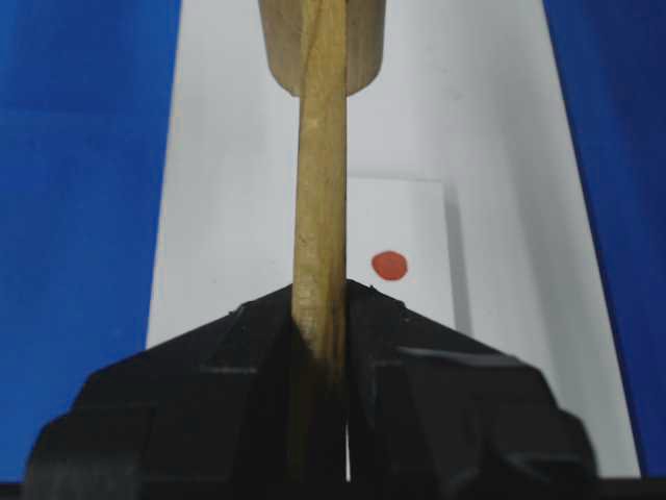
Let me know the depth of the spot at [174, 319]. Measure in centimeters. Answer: The camera is 32.6 centimeters from the spot at [174, 319].
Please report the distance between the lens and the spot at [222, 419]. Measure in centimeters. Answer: 6.9 centimeters, roughly.
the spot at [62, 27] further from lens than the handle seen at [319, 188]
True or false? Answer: True.
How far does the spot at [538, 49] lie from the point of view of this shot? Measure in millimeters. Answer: The camera is 423 millimeters from the spot at [538, 49].
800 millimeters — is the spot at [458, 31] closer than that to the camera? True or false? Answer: True.
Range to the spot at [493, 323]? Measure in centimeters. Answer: Around 34.1 centimeters.
